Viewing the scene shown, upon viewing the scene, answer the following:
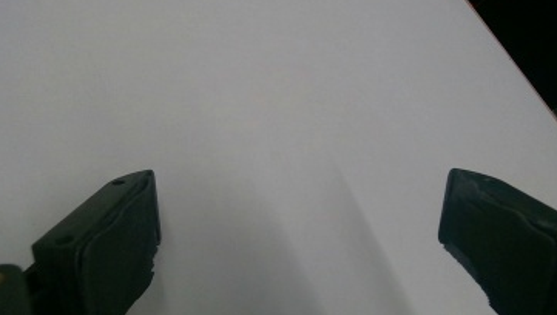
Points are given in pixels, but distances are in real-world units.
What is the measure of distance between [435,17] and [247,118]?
26.4cm

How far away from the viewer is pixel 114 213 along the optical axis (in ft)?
0.22

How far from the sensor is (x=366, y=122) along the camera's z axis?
184mm

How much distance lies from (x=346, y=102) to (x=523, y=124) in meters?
0.22

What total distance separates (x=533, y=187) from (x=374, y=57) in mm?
155

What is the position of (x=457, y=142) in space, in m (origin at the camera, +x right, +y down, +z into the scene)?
(0.119, -0.010, 0.225)

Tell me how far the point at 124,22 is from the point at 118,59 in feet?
0.07

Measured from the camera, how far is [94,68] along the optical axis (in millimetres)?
118

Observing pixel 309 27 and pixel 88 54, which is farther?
pixel 309 27

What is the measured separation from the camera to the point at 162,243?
4.00 inches

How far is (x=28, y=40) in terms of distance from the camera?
0.11 m

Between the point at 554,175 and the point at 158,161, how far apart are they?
31.9 centimetres

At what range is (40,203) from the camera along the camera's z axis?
0.297 ft

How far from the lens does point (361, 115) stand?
186 mm

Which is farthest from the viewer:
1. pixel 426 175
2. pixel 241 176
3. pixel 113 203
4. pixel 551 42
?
pixel 551 42

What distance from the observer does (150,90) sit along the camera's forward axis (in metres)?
0.13

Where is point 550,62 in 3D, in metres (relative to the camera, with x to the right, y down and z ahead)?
(1.097, -0.383, 1.381)

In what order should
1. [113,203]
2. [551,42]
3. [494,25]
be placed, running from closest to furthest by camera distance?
[113,203] < [551,42] < [494,25]

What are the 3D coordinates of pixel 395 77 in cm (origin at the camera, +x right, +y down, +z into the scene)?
(7.7, -5.3, 22.4)

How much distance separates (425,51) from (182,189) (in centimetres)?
23.5

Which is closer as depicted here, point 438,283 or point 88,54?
point 88,54

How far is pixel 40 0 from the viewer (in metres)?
0.12

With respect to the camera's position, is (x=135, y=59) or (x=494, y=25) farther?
(x=494, y=25)
